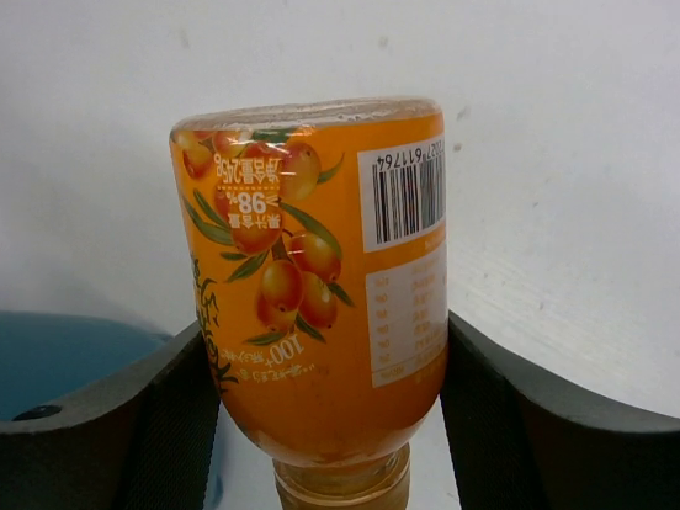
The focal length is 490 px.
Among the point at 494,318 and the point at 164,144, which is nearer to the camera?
the point at 494,318

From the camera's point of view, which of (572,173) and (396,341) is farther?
(572,173)

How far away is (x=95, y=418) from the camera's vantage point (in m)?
0.068

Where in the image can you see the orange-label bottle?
[314,279]

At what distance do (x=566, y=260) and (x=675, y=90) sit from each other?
0.498 feet

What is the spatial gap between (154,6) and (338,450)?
1.616ft

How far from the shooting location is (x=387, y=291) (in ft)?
0.308

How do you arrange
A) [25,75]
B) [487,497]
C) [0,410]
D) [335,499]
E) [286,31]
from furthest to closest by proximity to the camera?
[25,75]
[286,31]
[0,410]
[335,499]
[487,497]

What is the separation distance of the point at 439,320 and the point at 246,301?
4.3 cm

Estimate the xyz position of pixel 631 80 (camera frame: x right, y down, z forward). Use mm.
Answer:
(221, -133, 364)

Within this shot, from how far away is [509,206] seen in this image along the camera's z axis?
1.215 ft

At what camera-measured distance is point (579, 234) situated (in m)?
0.357

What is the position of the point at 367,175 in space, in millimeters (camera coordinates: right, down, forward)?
(5, -14, 87)

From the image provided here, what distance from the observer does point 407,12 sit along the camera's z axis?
409mm

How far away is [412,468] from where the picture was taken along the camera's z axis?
358 mm

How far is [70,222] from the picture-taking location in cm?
44.8

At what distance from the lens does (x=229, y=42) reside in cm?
44.1

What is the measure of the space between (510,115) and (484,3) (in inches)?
3.98
